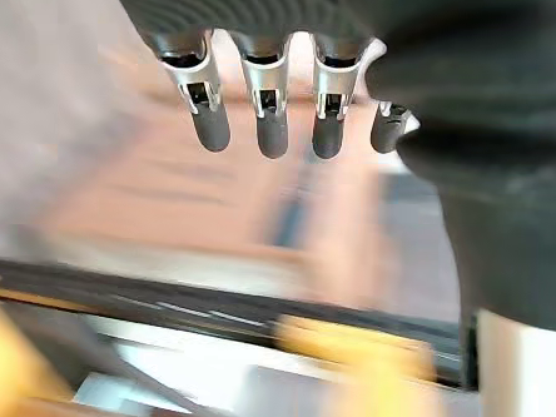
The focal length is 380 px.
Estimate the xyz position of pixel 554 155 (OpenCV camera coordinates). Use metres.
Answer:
(0.037, -0.007, 0.047)

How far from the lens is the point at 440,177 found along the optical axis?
6.0 cm

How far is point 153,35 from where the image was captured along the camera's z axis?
10.3 centimetres

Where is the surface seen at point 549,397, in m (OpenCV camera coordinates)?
(0.047, 0.033, 0.061)

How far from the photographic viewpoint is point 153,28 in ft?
0.320

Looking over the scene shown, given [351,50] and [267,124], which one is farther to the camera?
[267,124]

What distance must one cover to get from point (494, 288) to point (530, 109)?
1.23 inches

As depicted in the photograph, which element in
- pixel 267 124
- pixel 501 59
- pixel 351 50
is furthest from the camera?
pixel 267 124

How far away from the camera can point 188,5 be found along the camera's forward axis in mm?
85

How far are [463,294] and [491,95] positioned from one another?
41 mm

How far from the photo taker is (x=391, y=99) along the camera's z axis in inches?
2.56

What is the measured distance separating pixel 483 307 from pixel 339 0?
6.2 centimetres

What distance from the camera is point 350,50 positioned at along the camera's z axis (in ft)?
0.381

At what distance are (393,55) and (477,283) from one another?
4.2 centimetres

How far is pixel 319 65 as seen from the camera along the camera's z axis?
0.140 m

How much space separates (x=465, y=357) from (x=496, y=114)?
0.175ft

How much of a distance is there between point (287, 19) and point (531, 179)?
60mm

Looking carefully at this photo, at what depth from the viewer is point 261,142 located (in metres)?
0.201

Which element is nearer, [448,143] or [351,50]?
[448,143]

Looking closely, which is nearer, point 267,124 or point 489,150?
point 489,150

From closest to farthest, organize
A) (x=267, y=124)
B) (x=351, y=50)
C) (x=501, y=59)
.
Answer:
(x=501, y=59)
(x=351, y=50)
(x=267, y=124)

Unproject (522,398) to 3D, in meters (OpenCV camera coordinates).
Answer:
(0.045, 0.035, 0.064)

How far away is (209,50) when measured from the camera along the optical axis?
129 mm
